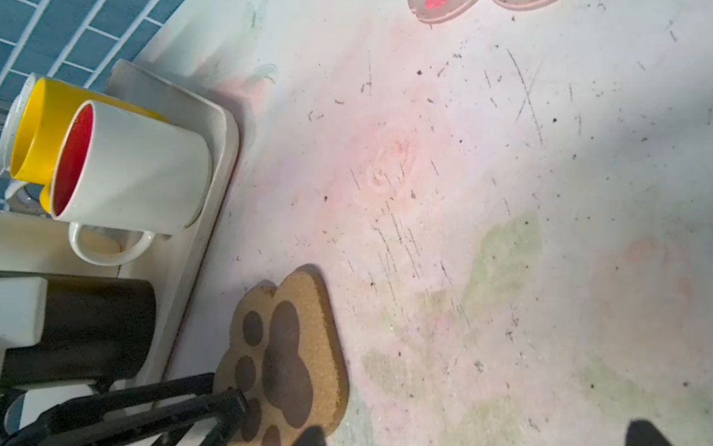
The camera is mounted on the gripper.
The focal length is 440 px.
- What distance separates pixel (587, 310) from the cream rectangular tray located at (222, 163)?
- About 30.6 centimeters
- What distance separates the floral tabletop located at (581, 189) from pixel (282, 375)?
- About 20.9 centimeters
- What distance separates pixel (712, 302) from pixel (674, 229)?
- About 2.5 centimeters
- What distance separates pixel (253, 346) from pixel (194, 215)?
- About 13.7 centimeters
- Work out how far pixel (253, 346) is from the camera's viewpoint.
- About 32.5 centimeters
